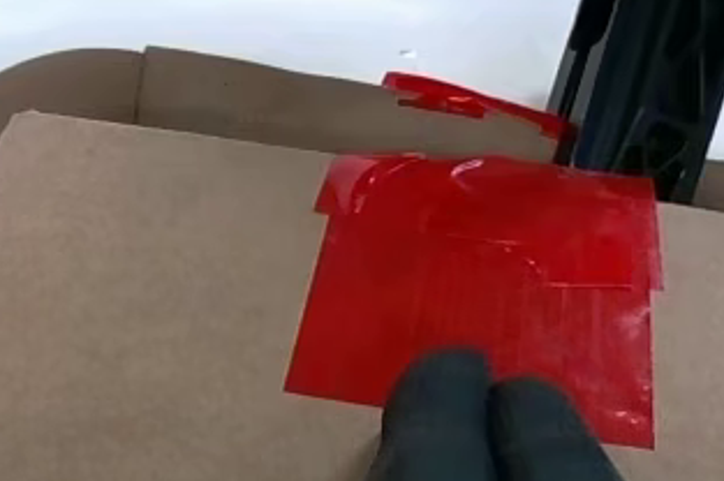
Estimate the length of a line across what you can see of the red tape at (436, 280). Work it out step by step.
Actual size ~ 4.5 cm
Edge pixels: (315, 261), (651, 314)
Size in pixels = sqrt((651 - 315)**2 + (314 - 261)**2) = 340 px
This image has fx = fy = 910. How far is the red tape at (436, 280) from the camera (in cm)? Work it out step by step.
Depth = focal length * actual size / size in pixels = 910 * 4.5 / 340 = 12.0 cm
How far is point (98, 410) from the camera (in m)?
0.103
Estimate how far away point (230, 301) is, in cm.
11.5
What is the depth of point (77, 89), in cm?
16.9
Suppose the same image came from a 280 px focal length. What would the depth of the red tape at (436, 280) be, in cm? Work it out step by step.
Depth = focal length * actual size / size in pixels = 280 * 4.5 / 340 = 3.7 cm
